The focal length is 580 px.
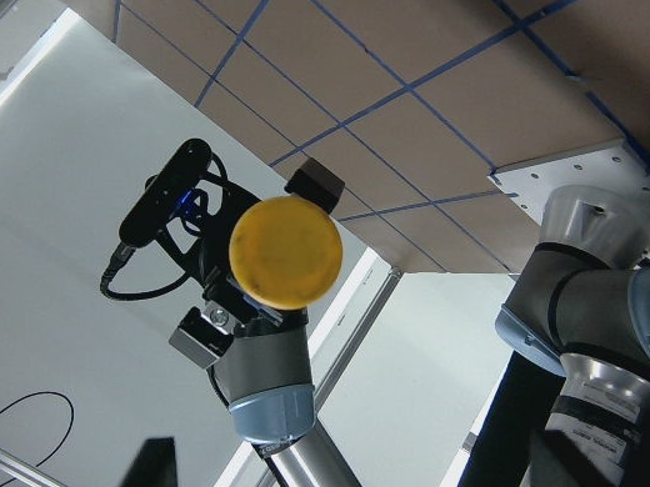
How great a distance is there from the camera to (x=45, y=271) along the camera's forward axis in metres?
2.327

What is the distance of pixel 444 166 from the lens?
3.309ft

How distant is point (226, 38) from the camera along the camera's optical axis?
1.052 metres

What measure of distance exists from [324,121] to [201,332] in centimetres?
75.0

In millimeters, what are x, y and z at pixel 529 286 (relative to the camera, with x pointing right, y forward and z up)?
(268, 771, -56)

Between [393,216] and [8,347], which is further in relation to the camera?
[8,347]

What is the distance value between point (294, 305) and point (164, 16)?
0.979 meters

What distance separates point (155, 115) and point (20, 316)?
988mm

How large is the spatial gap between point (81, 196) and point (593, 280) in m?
2.136

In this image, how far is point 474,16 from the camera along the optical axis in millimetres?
671

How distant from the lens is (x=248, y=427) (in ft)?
1.660

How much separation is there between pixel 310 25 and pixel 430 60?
0.202m

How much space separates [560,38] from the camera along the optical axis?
629 millimetres

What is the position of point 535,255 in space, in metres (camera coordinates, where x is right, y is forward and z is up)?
(0.293, 0.820, -0.016)

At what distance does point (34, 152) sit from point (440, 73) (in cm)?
202.3

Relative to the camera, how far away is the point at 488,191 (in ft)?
3.279

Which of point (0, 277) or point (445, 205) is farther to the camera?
point (0, 277)

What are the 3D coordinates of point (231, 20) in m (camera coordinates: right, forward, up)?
(-0.160, 0.988, 0.383)

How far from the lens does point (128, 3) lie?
1.164m

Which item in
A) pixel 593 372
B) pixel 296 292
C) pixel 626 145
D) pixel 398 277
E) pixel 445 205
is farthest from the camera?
pixel 398 277

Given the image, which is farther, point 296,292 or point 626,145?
point 626,145

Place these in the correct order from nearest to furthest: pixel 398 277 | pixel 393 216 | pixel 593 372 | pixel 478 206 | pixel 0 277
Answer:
pixel 593 372
pixel 478 206
pixel 393 216
pixel 398 277
pixel 0 277

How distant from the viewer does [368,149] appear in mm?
1118
